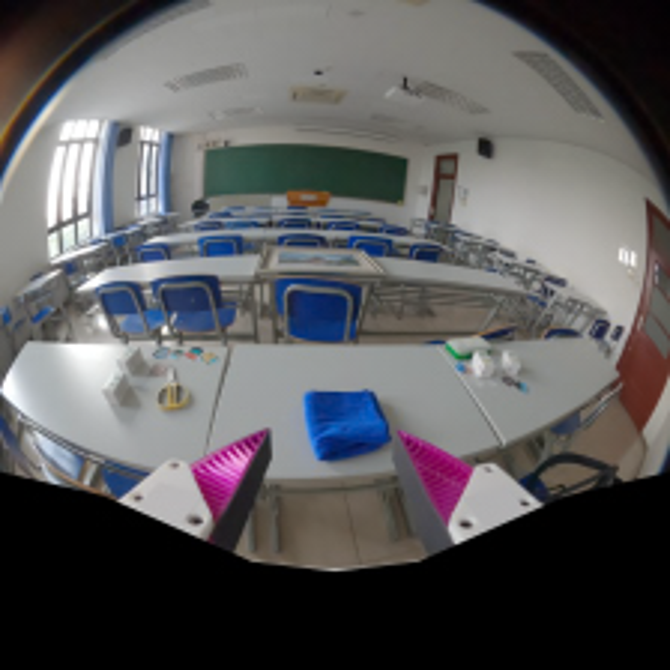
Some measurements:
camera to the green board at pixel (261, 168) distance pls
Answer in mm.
5646 mm
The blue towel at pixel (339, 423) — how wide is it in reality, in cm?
14.3 cm
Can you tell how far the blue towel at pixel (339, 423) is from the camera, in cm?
46.8 cm
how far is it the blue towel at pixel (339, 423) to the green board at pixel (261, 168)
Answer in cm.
711.0 cm
